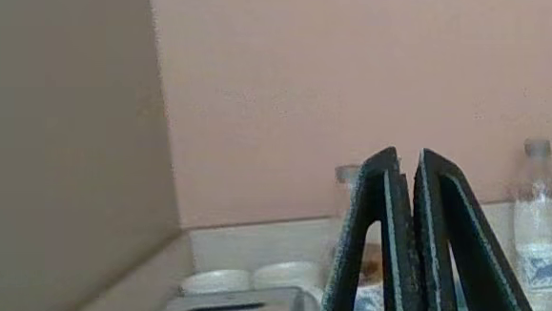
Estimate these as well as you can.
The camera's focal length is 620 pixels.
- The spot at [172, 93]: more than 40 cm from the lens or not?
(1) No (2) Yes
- 2
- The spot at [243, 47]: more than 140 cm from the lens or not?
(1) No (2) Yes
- 1
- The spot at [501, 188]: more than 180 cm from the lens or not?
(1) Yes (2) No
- 2
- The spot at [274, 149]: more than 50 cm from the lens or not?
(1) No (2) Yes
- 2
